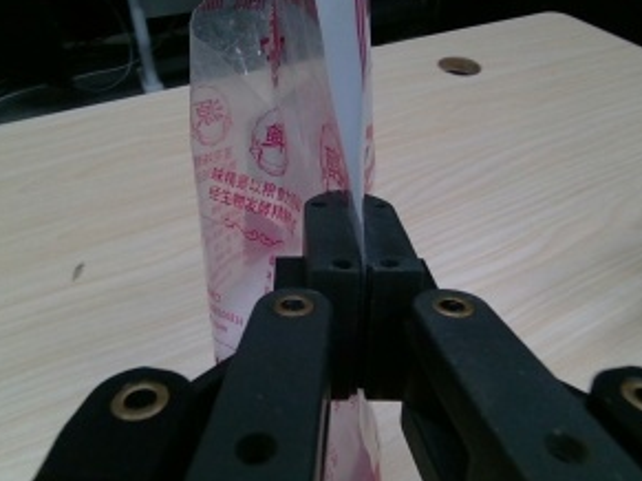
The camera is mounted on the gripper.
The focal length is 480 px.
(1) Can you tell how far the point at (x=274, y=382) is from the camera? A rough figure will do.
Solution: Roughly 6 cm.
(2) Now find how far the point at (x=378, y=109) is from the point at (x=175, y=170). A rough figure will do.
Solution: Roughly 21 cm.
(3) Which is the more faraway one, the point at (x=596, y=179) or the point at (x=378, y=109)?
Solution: The point at (x=378, y=109).
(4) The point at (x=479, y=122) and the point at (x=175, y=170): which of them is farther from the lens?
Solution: The point at (x=479, y=122).
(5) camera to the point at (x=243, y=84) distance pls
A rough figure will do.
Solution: Roughly 14 cm.
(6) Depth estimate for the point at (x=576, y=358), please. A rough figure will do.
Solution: Roughly 29 cm.
